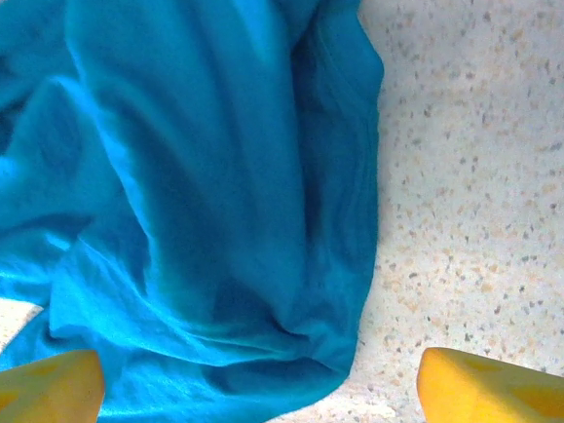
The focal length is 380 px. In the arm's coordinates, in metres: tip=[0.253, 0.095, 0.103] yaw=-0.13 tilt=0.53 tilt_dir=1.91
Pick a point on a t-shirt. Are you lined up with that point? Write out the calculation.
T-shirt: pixel (184, 204)
Where the gripper would land: (305, 305)
Gap right in the picture ≈ -0.041 m
Gap up in the picture ≈ 0.044 m
Picture right, in the arm's axes = (cos(yaw), sin(yaw)) = (cos(-0.13), sin(-0.13)) = (0.992, -0.130)
Picture up, in the arm's axes = (-sin(yaw), cos(yaw)) = (0.130, 0.992)
Move = gap right · picture right + gap up · picture up = -0.041 · (0.992, -0.130) + 0.044 · (0.130, 0.992) = (-0.035, 0.049) m
Goal = tip + move = (0.253, 0.095) + (-0.035, 0.049) = (0.218, 0.144) m
Distance to move = √((-0.035)² + 0.049²) = 0.060 m
Lined up (within 0.02 m)? 0.060 ≥ 0.02, so no
